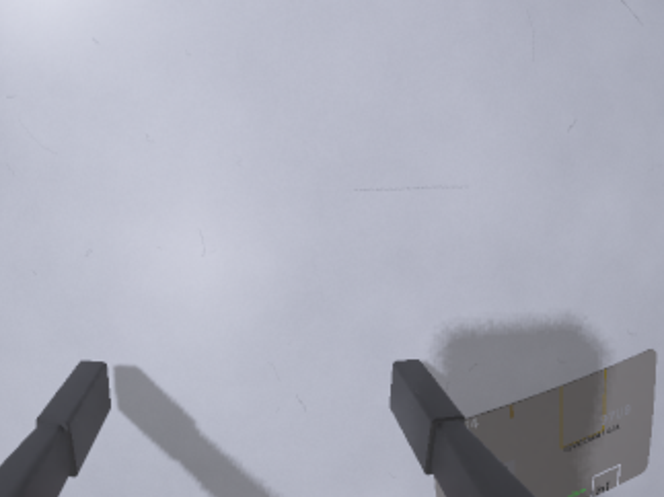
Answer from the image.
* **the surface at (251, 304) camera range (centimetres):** 14.2
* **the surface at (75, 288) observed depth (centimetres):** 13.4
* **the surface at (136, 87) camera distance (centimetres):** 12.7
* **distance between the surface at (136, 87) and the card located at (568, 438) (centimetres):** 17.2
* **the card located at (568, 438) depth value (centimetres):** 16.6
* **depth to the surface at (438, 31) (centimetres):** 13.6
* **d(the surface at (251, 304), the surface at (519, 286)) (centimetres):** 7.6
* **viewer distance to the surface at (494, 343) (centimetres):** 15.5
